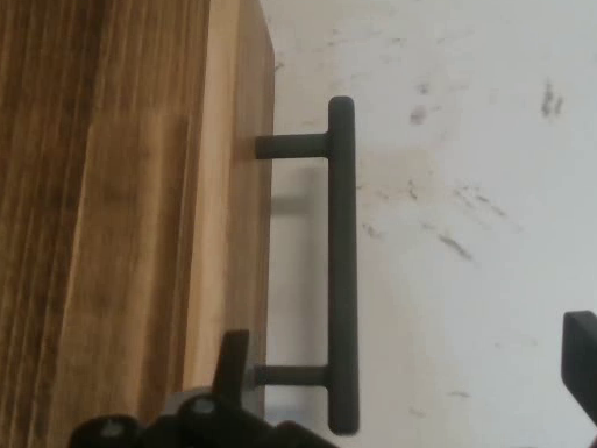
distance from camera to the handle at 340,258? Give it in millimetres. 359 mm
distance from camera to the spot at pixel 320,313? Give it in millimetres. 422 mm
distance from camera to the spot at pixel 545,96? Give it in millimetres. 454 mm
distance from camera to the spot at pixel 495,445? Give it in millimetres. 382 mm
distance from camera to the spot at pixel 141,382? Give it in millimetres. 284 mm
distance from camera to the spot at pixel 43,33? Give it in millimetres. 353 mm
